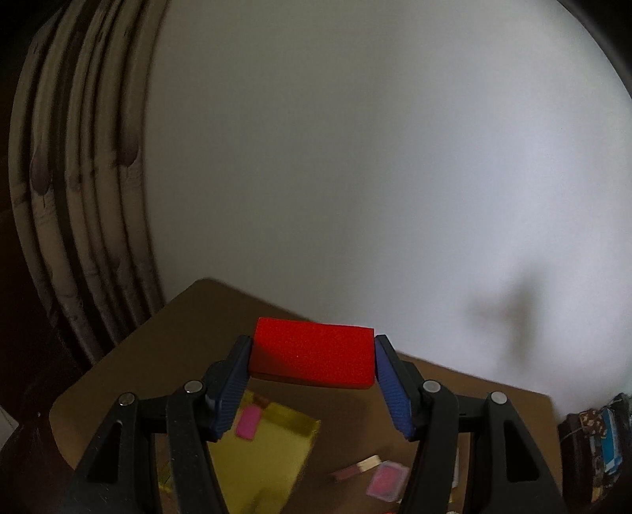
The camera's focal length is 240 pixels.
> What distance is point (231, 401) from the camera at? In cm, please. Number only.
7.8
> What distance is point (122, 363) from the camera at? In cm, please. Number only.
40.6
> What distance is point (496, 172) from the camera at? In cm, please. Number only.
32.1
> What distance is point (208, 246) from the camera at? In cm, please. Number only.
62.0
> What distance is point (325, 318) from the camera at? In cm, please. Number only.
59.8
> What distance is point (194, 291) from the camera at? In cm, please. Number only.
66.9
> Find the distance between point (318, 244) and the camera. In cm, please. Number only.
51.7
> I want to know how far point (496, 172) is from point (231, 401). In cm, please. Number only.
49.6
